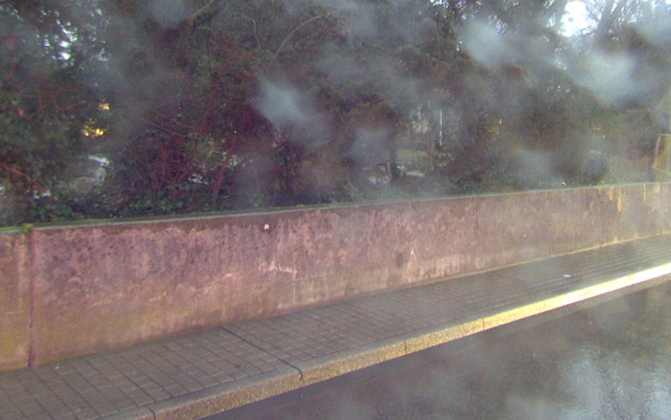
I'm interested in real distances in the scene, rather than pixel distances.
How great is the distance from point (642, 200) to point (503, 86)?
277 cm

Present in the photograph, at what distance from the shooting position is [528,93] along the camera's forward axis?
9860mm

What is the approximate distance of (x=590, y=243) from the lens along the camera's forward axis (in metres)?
8.72

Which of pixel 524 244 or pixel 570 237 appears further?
pixel 570 237

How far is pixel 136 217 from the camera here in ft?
20.3

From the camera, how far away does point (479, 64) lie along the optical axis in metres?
8.73

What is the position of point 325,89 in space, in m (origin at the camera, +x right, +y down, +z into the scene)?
(-0.12, -1.26, 6.74)

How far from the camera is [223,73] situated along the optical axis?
641 centimetres

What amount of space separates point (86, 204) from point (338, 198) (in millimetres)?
2974

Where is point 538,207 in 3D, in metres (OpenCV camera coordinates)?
(2.47, -0.04, 7.78)

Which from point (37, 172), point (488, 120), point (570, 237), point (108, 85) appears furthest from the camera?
point (37, 172)

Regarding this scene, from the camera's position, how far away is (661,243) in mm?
9387

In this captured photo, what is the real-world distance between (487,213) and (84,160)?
433cm

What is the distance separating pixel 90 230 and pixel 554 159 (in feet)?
24.4

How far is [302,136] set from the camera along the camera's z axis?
671 centimetres

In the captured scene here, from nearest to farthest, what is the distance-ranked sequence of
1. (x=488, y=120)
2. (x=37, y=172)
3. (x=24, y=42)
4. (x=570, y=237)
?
(x=24, y=42), (x=570, y=237), (x=488, y=120), (x=37, y=172)

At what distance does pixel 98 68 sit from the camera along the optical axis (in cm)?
605

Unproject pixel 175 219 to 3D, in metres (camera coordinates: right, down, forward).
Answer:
(-1.58, 0.09, 6.17)

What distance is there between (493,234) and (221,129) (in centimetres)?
331

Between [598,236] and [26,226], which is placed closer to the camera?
[26,226]

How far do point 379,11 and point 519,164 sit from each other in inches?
124

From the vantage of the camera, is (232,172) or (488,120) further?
(488,120)

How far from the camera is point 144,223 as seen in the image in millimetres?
6244
